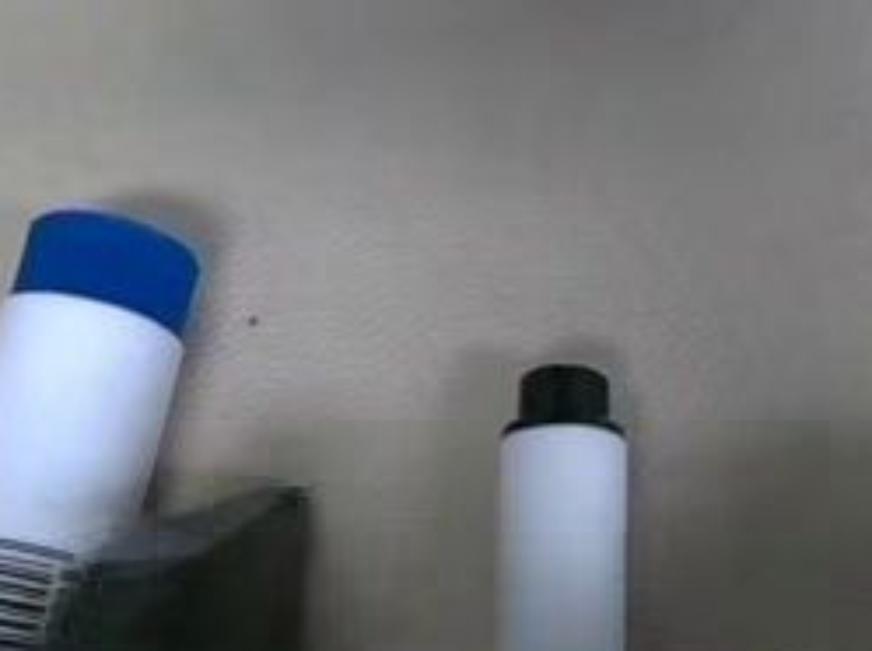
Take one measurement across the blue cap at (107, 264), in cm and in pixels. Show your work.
Physical size ≈ 1.3 cm
Endpoints: (24, 242), (193, 288)
Size in the image = √((193 - 24)² + (288 - 242)²) = 175 px
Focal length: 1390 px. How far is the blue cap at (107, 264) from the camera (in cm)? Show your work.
Distance = focal length × physical size / size in the image = 1390 × 1.3 / 175 = 10.3 cm
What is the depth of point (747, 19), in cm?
12.7
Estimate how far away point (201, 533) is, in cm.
8.4
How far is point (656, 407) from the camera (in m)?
0.113
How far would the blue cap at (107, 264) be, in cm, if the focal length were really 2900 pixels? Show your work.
Distance = focal length × physical size / size in the image = 2900 × 1.3 / 175 = 21.5 cm
